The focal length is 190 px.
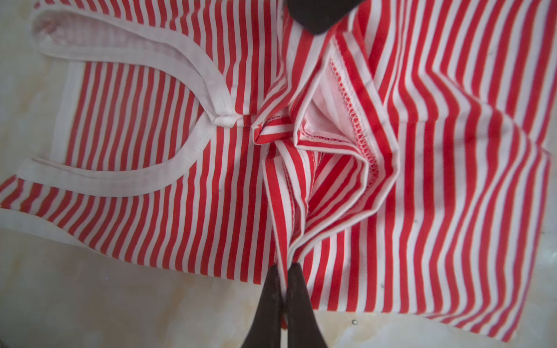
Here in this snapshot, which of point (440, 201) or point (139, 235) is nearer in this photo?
point (440, 201)

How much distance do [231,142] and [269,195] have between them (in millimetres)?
63

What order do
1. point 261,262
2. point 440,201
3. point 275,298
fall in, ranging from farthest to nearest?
1. point 261,262
2. point 440,201
3. point 275,298

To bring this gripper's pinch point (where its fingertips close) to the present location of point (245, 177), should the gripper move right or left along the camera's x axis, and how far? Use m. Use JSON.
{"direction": "left", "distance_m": 0.025}

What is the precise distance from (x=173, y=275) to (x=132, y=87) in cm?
14.3

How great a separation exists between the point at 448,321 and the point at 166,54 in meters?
0.27

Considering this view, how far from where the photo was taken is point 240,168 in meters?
0.15

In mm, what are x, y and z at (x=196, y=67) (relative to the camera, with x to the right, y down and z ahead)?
(-64, -71, 148)

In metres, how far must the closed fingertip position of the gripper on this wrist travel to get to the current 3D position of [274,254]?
0.05

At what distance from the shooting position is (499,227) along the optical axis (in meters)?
0.12

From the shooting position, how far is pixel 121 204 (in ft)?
0.51

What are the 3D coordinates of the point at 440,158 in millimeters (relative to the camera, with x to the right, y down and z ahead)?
(92, -5, 112)

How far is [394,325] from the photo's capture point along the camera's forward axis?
0.14 m

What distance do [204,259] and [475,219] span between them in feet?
0.59

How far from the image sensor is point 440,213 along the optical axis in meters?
0.12

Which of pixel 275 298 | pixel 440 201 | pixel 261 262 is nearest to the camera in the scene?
pixel 275 298

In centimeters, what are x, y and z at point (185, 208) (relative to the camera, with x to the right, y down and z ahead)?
(-7.2, 2.9, 14.9)

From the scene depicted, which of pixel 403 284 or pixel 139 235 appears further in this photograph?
pixel 139 235

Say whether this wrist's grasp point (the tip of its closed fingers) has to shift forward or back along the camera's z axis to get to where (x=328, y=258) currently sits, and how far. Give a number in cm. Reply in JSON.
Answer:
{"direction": "forward", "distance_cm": 3.9}

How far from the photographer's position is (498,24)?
112mm

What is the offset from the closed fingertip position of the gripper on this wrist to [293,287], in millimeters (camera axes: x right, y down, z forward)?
(6, -8, -19)

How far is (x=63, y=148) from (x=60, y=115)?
26 mm

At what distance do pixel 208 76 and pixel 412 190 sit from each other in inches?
6.14

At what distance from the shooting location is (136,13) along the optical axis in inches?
6.08

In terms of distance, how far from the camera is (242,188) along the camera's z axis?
0.15 m

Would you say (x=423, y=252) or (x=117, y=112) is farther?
(x=117, y=112)

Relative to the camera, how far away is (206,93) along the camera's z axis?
14.7cm
